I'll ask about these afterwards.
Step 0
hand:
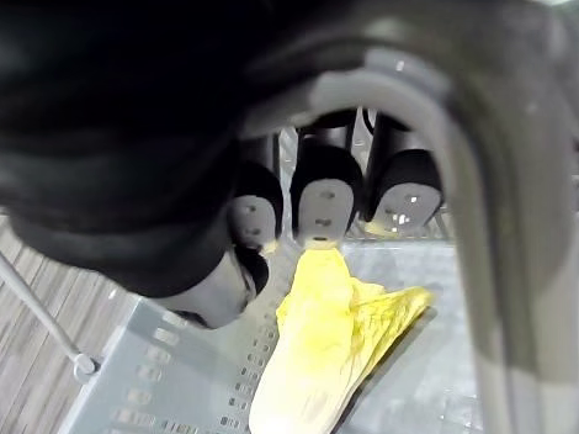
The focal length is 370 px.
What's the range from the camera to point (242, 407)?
31.2cm
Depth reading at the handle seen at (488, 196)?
5.4cm
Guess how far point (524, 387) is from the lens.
6.2cm
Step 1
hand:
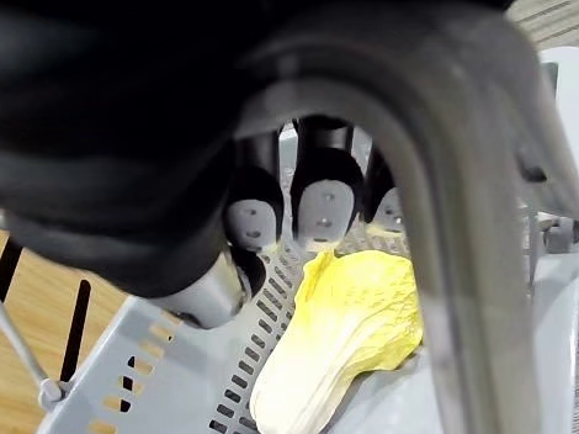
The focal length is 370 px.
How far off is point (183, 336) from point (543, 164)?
21.7cm
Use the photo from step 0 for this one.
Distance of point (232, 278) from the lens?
9.6cm
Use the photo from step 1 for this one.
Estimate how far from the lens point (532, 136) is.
7.0cm
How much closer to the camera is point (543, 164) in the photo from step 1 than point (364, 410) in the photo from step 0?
23.6cm
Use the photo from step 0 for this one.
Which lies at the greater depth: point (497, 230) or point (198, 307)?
point (198, 307)
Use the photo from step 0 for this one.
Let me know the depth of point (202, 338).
28.1cm
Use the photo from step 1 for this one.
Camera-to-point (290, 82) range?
5.6cm
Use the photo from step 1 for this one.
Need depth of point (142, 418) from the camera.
21.6cm
